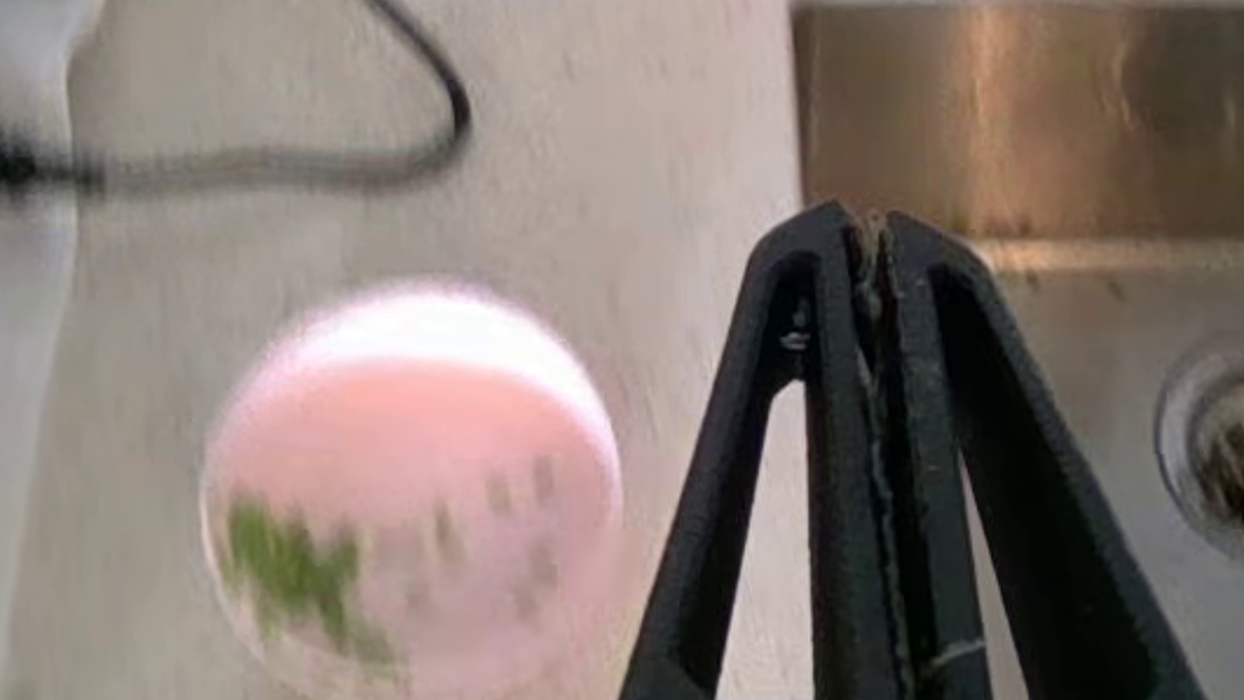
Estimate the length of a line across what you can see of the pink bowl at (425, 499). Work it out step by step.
Real span ≈ 12.3 cm
Opposite edges: (203, 524), (620, 478)
Apparent span = √((620 - 203)² + (524 - 478)²) = 420 px
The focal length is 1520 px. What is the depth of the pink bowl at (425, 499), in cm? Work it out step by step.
Distance = focal length × real span / apparent span = 1520 × 12.3 / 420 = 44.5 cm
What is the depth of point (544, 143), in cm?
53.1
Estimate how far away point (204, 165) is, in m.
0.52
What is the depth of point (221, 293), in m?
0.51
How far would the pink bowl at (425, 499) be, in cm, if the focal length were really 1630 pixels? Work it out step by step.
Distance = focal length × real span / apparent span = 1630 × 12.3 / 420 = 47.7 cm
